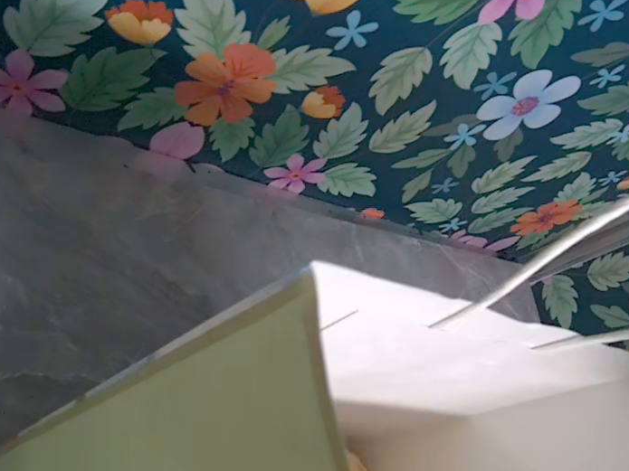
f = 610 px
Query: what's the real distance point (202,159) to point (318,15)
Measure in centimeters. Format: JSON
Result: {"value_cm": 16.4}
Query: Tell me whether point (318,15) is closer to the camera than point (202,159). Format: JSON
Result: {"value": true}
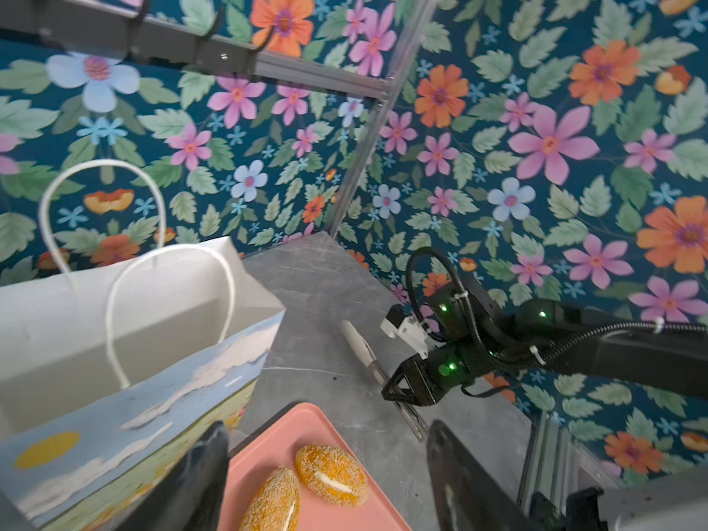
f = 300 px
Query: what's the real distance point (606,498) to point (670,430)
Measure in centimeters. Format: JSON
Result: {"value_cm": 32.4}
Query: Tell me whether point (606,498) is closer to the camera than point (285,220). Format: JSON
Result: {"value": true}
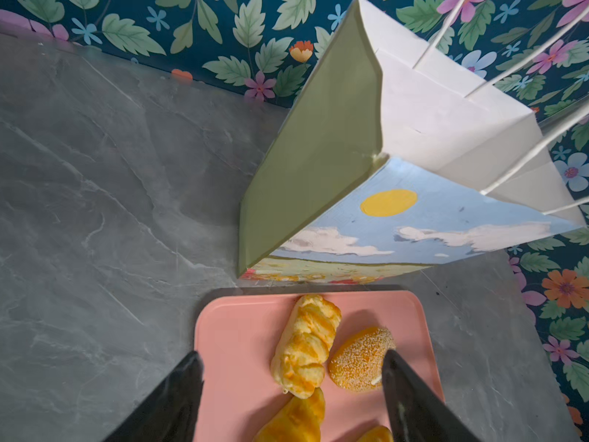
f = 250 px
Query: what's the real distance point (201,77) to point (562,14)
Measure in centimeters. Format: JSON
Result: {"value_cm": 60.8}
Query: Tell me whether point (234,72) is closer to the camera than point (4,157). Format: JSON
Result: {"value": false}
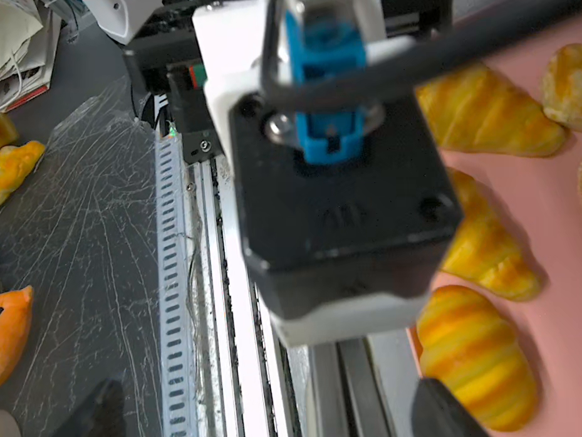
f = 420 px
Query: what's the real distance point (452,407) to point (525,283)
Measure in centimeters. Format: JSON
Result: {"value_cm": 27.2}
Query: Tell me whether point (175,41) is closer to the camera than point (452,407). Format: JSON
Result: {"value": false}
